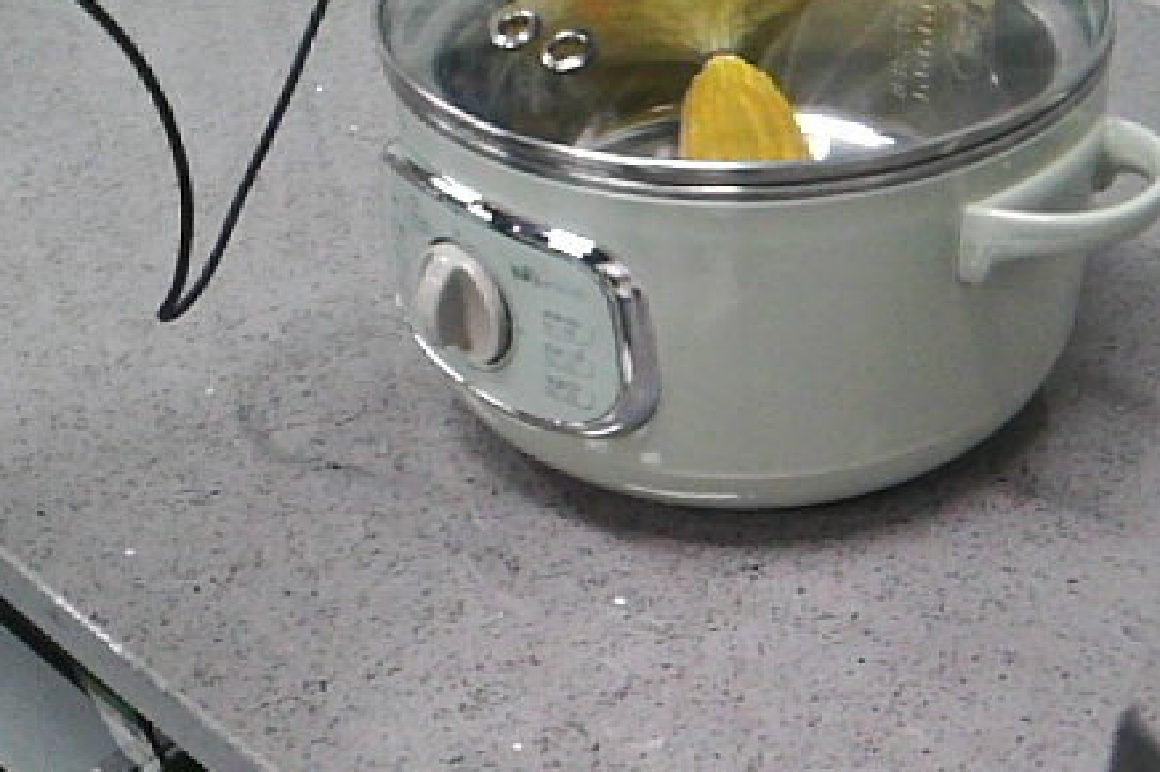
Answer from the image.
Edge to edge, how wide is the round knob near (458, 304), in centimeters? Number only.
2.8

